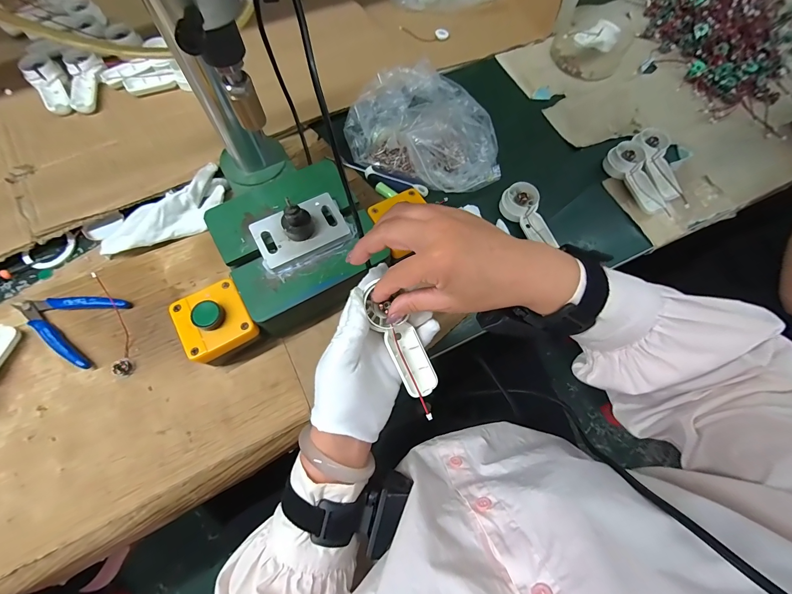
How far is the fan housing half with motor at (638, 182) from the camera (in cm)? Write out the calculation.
Edges: (610, 149), (665, 206)
Actual size parallel to the image plane ≈ 11.1 cm
Apparent size = √((665 - 610)² + (206 - 149)²) = 79 px
Focal length ≈ 340 px
Depth = focal length × actual size / apparent size = 340 × 11.1 / 79 = 47.8 cm
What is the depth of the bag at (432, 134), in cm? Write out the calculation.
Edges: (343, 132), (495, 132)
Actual size parallel to the image plane ≈ 21.2 cm
Apparent size = 495 - 343 = 152 px
Depth = focal length × actual size / apparent size = 340 × 21.2 / 152 = 47.4 cm
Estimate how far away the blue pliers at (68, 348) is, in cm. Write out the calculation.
Edges: (13, 305), (132, 305)
Actual size parallel to the image plane ≈ 13.5 cm
Apparent size = 132 - 13 = 119 px
Depth = focal length × actual size / apparent size = 340 × 13.5 / 119 = 38.6 cm
